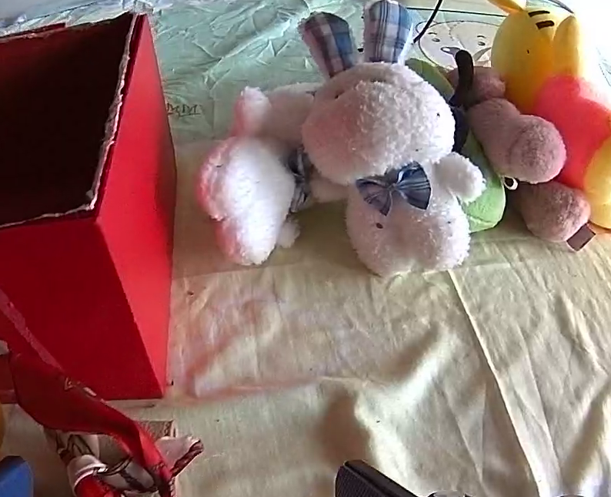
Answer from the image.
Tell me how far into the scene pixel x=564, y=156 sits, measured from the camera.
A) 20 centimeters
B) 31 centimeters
B) 31 centimeters

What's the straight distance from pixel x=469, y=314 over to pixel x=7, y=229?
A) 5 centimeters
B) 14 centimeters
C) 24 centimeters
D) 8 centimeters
C) 24 centimeters

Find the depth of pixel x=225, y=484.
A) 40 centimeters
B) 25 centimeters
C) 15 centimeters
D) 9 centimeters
B) 25 centimeters

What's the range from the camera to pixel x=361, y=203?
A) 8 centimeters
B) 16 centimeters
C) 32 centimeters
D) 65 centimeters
C) 32 centimeters

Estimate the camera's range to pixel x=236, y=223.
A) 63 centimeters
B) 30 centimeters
B) 30 centimeters

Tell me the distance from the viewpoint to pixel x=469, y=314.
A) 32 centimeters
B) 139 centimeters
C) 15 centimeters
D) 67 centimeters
A) 32 centimeters

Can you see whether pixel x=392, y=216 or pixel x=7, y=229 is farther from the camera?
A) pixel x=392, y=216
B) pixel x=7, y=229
A) pixel x=392, y=216

